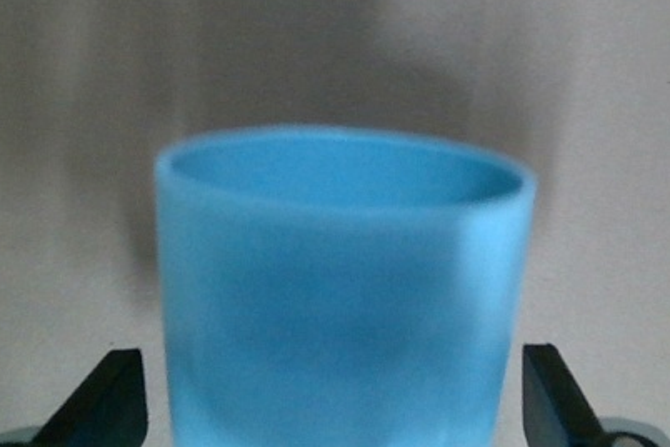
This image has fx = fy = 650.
* **tip-to-small light-blue cup at (342,266) offset:** right: 0.4 cm, up: 4.1 cm, back: 4.4 cm
